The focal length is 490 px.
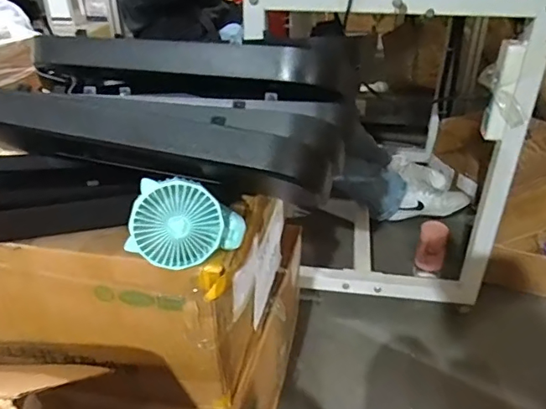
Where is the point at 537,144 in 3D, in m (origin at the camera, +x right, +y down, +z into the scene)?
(0.784, -0.178, 1.453)

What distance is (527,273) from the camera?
4.190ft

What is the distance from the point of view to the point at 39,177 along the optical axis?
0.68 m

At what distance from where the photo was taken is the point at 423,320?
1283 mm

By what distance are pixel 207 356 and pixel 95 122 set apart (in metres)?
0.33

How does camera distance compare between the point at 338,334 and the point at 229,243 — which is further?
the point at 338,334

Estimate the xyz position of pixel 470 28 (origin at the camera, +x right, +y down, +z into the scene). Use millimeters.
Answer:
(620, -553, 1534)

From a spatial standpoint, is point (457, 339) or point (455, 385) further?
point (457, 339)

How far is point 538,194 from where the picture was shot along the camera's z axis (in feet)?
3.91

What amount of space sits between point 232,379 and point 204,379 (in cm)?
5.5

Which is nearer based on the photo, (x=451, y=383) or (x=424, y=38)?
(x=451, y=383)

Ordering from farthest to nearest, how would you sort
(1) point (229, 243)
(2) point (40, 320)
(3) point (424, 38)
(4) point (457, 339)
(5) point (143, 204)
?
(3) point (424, 38), (4) point (457, 339), (2) point (40, 320), (1) point (229, 243), (5) point (143, 204)

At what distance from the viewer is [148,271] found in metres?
0.60

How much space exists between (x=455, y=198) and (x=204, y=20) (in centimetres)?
91.4

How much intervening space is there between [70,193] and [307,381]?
718 millimetres

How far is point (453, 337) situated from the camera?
3.975ft

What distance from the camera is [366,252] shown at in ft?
4.41

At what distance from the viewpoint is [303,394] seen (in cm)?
104.1

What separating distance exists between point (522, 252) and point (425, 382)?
462 millimetres

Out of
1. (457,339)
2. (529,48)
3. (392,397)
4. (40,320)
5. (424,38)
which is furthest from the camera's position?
(424,38)

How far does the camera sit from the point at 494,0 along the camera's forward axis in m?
0.86

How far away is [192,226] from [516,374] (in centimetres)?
118.1

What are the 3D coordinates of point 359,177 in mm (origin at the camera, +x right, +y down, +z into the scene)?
(272, -86, 1544)
